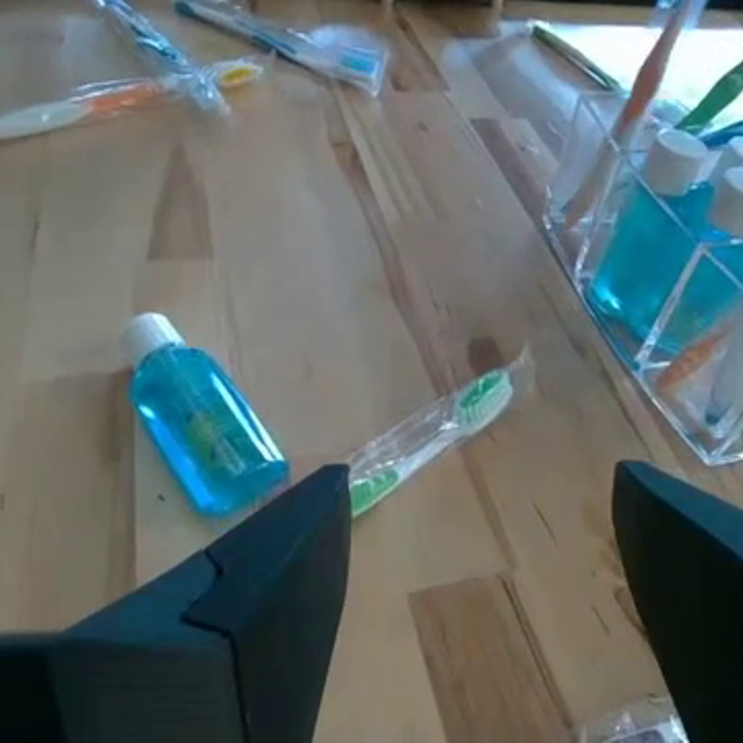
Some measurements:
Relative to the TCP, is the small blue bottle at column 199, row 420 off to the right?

no

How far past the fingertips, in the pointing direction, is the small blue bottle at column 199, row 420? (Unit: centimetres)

12.1 cm

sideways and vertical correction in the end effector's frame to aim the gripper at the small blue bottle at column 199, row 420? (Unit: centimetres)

left by 9.3 cm and down by 4.6 cm

